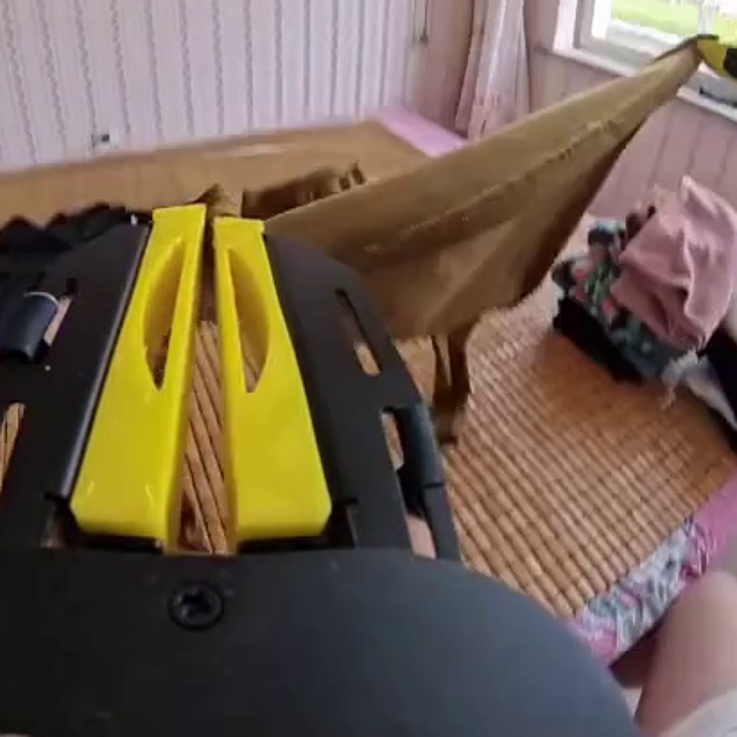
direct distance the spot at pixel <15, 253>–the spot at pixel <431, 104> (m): 2.43
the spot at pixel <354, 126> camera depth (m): 2.46
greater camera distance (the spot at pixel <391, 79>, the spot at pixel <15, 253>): spot at pixel <391, 79>
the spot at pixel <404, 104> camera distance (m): 2.64
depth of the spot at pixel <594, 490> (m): 1.05
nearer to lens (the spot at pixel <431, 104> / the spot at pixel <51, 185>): spot at pixel <51, 185>
